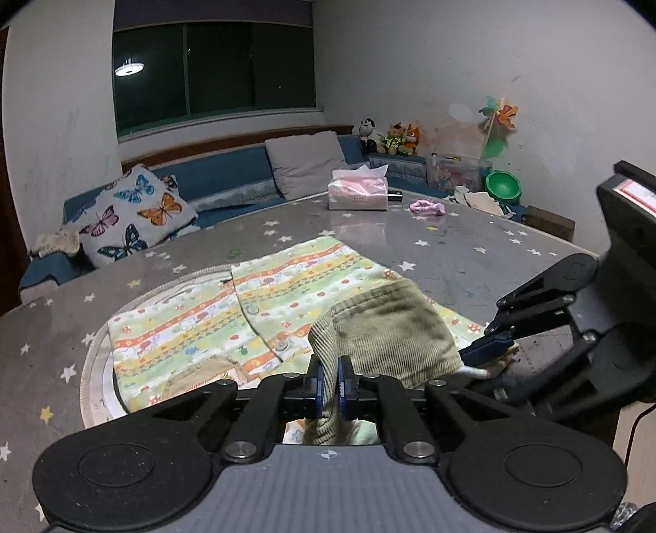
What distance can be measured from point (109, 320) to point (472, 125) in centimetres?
223.8

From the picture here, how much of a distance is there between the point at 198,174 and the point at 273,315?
1680mm

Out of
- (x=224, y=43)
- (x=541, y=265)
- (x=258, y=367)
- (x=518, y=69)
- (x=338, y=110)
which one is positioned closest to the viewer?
(x=258, y=367)

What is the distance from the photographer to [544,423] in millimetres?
60

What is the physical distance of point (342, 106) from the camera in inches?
101.64

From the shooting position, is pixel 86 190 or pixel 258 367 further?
pixel 86 190

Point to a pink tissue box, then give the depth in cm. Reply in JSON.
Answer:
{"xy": [358, 194], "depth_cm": 58.4}

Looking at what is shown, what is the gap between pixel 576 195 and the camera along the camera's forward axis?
1.364m

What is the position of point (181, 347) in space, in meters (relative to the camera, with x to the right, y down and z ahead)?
(-0.147, 0.059, 0.272)

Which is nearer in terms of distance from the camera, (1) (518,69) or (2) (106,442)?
(2) (106,442)

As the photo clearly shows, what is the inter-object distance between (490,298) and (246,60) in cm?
297.4

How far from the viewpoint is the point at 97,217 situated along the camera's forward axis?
3.695ft

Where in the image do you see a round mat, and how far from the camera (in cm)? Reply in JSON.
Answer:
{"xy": [92, 361], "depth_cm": 24.6}

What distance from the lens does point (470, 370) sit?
0.190m

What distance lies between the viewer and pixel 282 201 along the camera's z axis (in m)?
1.910

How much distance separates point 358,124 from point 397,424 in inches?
114.54

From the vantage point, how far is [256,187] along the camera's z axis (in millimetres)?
1897

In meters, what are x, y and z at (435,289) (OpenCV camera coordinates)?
(0.121, 0.002, 0.342)

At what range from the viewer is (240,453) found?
0.193ft

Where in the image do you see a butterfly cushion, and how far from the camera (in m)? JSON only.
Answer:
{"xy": [131, 213], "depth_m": 1.213}

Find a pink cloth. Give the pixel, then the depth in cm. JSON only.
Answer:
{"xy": [429, 207], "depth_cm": 57.3}

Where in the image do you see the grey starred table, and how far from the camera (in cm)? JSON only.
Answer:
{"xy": [451, 262], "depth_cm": 39.9}
